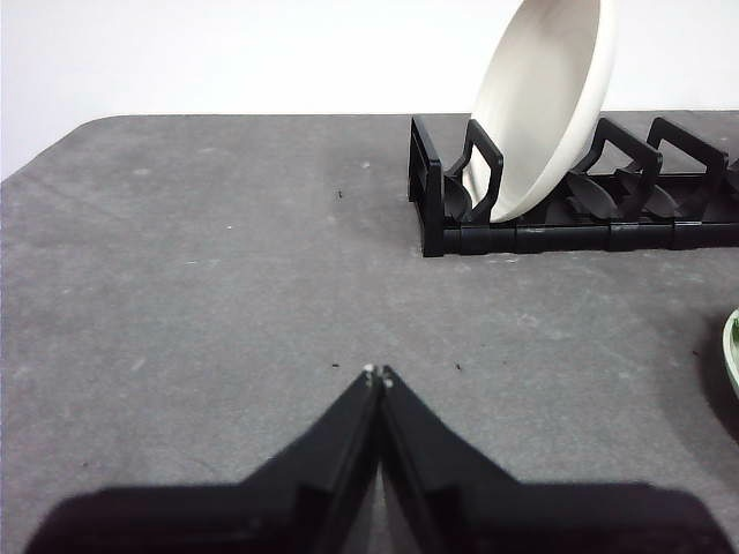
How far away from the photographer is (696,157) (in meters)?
0.424

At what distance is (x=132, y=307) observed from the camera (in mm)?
355

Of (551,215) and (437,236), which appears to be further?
(551,215)

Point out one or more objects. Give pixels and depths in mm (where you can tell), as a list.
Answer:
- cream-white plate [549,104]: 418 mm
- green plate [733,352]
- plate rack [555,226]: 421 mm

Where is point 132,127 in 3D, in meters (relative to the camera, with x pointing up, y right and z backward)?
(0.195, -0.319, -0.684)

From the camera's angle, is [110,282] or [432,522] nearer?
[432,522]

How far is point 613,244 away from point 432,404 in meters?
0.229

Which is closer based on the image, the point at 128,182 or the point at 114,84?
the point at 128,182

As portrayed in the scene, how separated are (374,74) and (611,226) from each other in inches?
17.04

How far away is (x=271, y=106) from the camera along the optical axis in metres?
0.739

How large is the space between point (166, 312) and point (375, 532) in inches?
8.19

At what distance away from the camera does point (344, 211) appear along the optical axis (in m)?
0.483

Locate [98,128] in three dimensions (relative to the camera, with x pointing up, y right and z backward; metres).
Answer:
(0.192, -0.359, -0.678)

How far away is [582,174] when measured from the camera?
1.611 ft

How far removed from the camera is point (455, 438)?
93mm

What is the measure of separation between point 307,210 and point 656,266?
0.966ft

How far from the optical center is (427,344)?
327 millimetres

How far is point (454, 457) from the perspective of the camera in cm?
8.6
